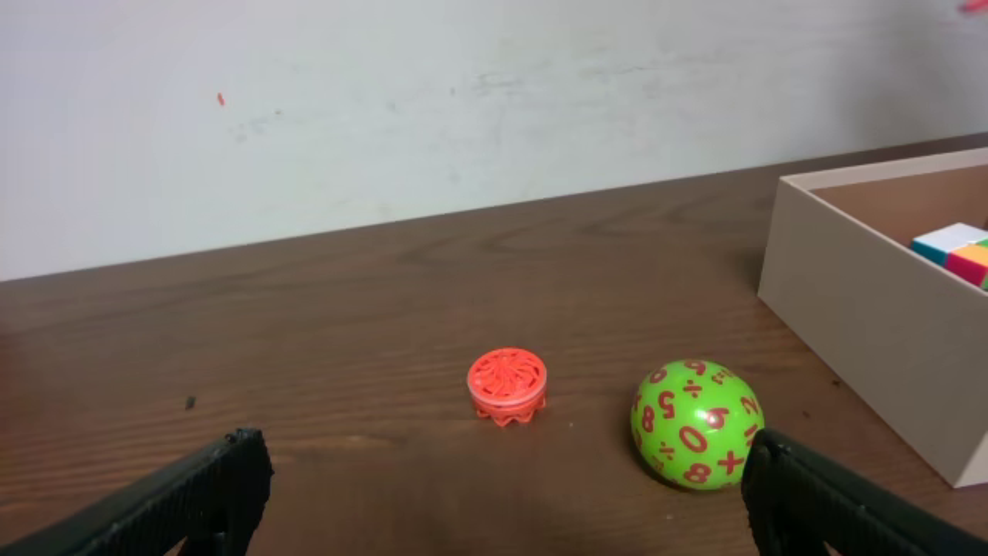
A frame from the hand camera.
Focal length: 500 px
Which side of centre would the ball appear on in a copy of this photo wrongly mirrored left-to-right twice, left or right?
Right.

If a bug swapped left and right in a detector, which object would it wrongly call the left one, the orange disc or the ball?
The ball.

